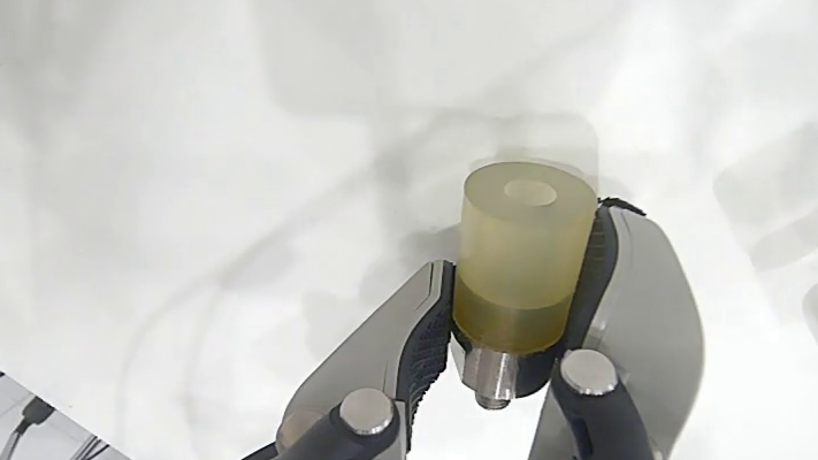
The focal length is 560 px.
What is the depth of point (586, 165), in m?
0.123
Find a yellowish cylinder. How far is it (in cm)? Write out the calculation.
Location: (524, 216)
Edge pixels: (461, 247), (580, 267)
Span in the image = √((580 − 461)² + (267 − 247)²) = 121 px
True span ≈ 2.3 cm
Distance = focal length × true span ÷ span in the image = 560 × 2.3 ÷ 121 = 10.6 cm
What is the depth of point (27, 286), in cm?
15.7
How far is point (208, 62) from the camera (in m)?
0.116
